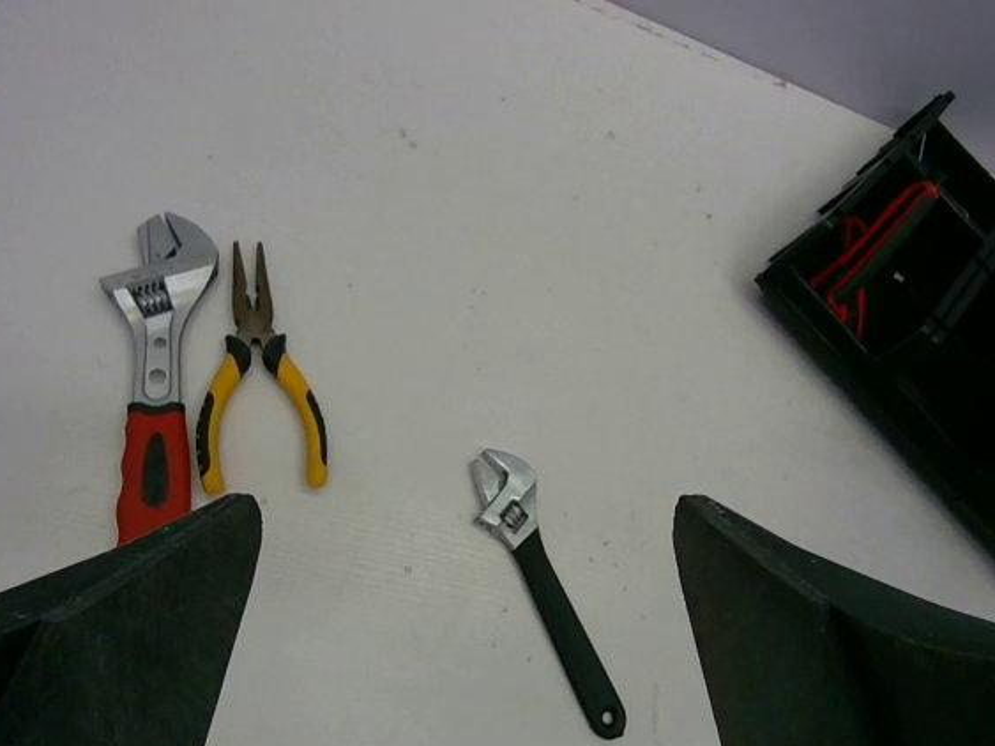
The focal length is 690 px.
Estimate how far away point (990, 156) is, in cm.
74.8
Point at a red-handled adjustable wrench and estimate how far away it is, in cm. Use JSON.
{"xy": [156, 296], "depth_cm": 39.9}
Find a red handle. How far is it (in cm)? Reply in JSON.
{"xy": [156, 458], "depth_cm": 36.7}
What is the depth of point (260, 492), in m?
0.39
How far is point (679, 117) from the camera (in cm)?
61.1
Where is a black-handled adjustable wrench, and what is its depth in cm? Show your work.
Location: (506, 478)
Edges: (488, 451), (594, 730)
Apparent size = √((594 − 488)² + (730 − 451)²) = 298 px
Actual size ≈ 18.0 cm
Distance from the camera = focal length × actual size ÷ apparent size = 690 × 18.0 ÷ 298 = 41.7 cm
